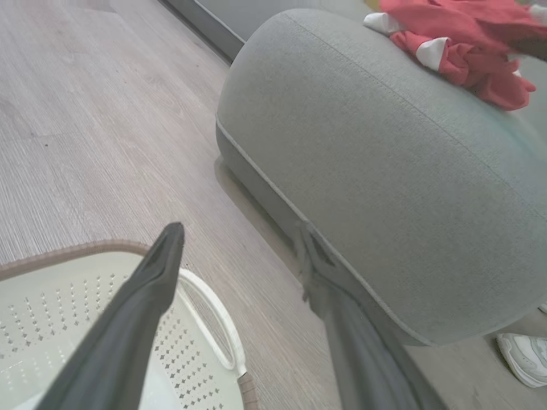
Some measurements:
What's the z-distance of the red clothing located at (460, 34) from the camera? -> about 39.4 centimeters
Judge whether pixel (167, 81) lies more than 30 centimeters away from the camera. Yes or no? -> yes
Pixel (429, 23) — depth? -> about 41.8 centimeters
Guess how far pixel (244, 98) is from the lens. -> about 48.2 centimeters
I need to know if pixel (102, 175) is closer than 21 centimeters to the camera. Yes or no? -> no
